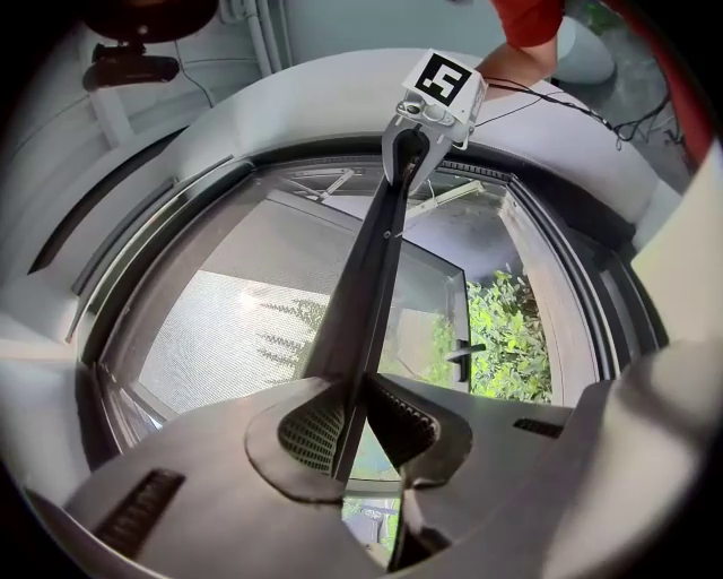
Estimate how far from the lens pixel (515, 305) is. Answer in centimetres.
41.4 centimetres.
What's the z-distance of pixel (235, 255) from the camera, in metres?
0.391 metres.
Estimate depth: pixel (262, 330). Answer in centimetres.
33.5 centimetres.
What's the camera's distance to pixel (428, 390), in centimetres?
7.6 centimetres.
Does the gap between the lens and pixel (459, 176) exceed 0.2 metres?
Yes.
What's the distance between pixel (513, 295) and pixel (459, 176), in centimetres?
38.8 centimetres.
